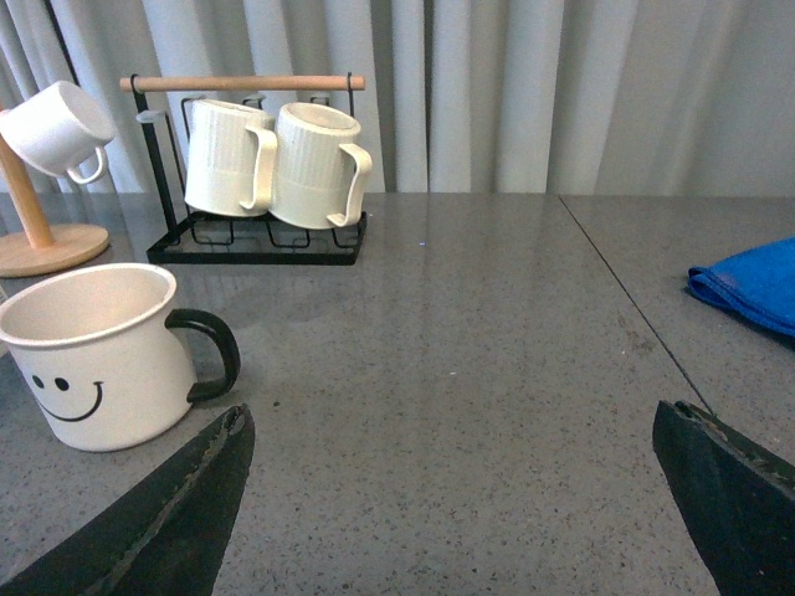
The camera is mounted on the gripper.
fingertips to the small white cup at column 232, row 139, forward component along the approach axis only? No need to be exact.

356 mm

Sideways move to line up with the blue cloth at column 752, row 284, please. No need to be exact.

Right by 286 mm

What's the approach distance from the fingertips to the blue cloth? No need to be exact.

287 mm

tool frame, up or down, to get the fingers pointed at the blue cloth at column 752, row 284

Down

